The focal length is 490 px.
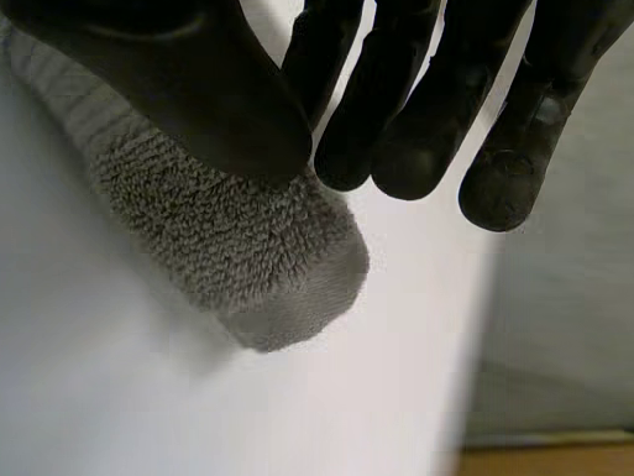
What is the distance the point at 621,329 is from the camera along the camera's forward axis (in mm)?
757

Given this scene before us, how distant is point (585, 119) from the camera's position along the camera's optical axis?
1.999 feet

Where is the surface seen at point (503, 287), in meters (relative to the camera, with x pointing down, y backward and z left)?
(0.083, -0.803, -0.314)

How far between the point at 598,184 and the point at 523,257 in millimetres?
164

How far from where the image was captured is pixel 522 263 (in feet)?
2.51

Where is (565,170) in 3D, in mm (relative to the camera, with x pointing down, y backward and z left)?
(-94, -654, -345)

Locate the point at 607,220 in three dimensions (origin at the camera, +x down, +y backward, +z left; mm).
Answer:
(-24, -670, -414)

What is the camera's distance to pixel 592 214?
2.207ft

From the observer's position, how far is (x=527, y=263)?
76.2cm

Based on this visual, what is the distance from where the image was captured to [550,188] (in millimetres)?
676

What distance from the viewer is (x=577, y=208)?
677mm

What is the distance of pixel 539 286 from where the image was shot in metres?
0.78

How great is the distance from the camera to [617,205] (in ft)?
2.14
